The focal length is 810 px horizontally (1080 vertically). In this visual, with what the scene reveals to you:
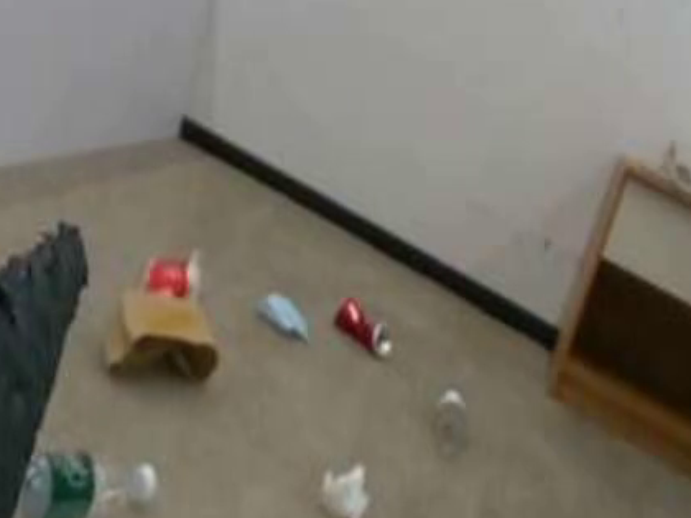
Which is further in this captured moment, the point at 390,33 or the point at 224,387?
the point at 390,33

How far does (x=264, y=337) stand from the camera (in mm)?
1516

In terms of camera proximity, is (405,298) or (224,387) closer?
(224,387)

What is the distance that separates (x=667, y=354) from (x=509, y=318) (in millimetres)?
450

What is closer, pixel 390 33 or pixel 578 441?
pixel 578 441

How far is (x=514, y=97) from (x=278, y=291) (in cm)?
81.2

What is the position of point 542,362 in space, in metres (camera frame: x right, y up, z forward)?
(0.504, -0.200, 2.045)

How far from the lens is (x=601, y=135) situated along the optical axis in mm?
2084

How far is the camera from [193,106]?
7.781 ft

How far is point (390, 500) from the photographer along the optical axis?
1225 millimetres

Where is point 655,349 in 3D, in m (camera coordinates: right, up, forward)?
(0.726, -0.159, 1.861)

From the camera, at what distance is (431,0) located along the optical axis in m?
2.166

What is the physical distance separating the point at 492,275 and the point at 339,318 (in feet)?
2.167

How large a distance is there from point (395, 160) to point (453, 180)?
16.6cm

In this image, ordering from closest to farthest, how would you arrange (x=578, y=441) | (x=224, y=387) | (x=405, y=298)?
(x=224, y=387)
(x=578, y=441)
(x=405, y=298)

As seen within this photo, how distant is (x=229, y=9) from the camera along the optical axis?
2.317m

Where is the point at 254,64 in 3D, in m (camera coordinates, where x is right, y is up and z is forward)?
(-0.263, 0.420, 2.311)

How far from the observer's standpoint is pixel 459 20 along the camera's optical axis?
7.057 feet

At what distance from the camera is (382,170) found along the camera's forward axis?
2.243 meters

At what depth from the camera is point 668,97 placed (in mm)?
2026

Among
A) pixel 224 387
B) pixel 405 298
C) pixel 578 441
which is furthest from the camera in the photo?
pixel 405 298

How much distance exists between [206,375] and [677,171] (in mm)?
1183

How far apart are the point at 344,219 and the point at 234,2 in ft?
1.871
